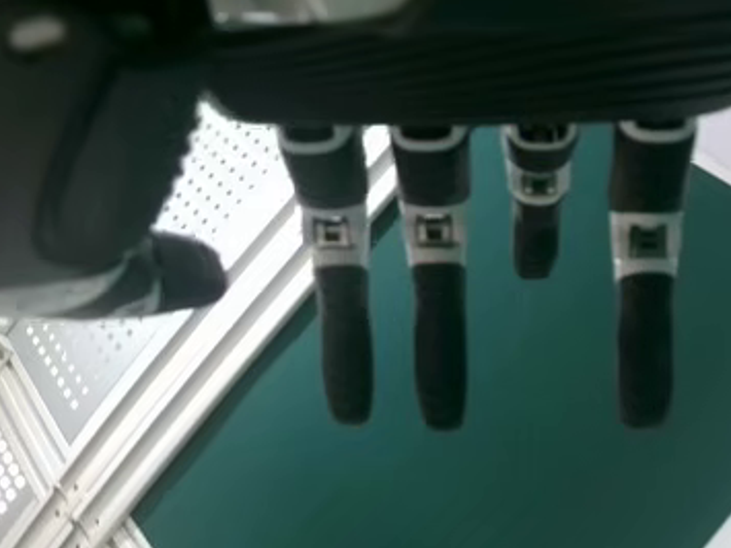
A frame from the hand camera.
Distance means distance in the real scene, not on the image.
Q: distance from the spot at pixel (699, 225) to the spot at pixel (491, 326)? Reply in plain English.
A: The real-world distance between the spot at pixel (699, 225) and the spot at pixel (491, 326) is approximately 18.8 cm.
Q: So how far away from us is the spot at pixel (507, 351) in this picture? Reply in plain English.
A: The spot at pixel (507, 351) sits 61.2 cm from the camera.
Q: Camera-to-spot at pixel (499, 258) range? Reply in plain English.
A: The estimated depth of the spot at pixel (499, 258) from the camera is 65.0 cm.
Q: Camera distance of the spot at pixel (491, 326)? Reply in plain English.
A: The camera's distance to the spot at pixel (491, 326) comes out to 62.8 cm.
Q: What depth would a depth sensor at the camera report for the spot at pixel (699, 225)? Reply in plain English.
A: The estimated depth of the spot at pixel (699, 225) from the camera is 58.0 cm.
